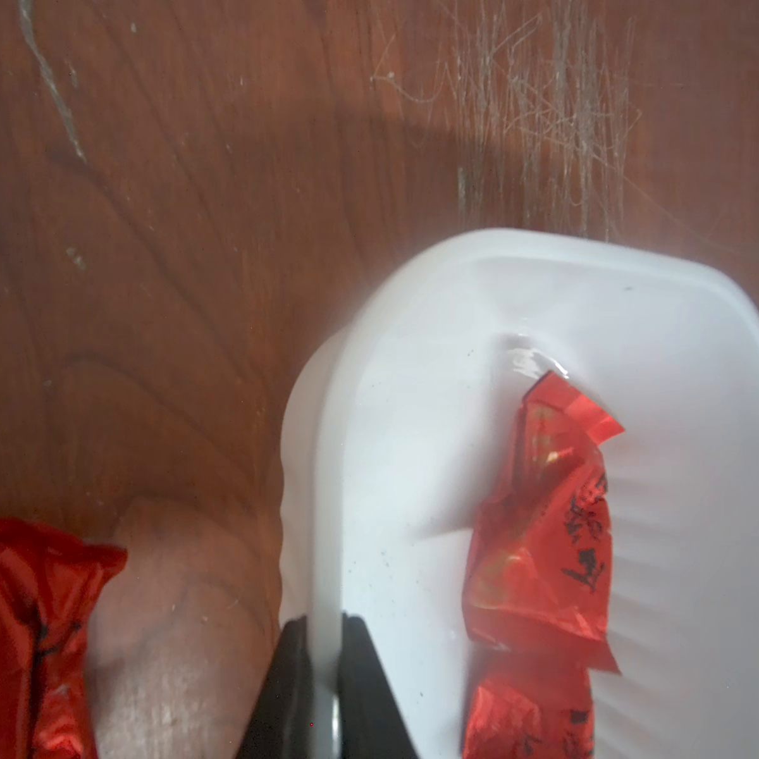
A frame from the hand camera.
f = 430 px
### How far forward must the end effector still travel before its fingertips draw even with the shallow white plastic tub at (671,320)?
roughly 7.9 centimetres

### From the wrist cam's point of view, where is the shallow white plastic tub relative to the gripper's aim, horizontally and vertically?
11.9 centimetres right and 4.2 centimetres up

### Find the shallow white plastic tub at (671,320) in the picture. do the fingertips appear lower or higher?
lower

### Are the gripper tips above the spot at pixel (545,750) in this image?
yes

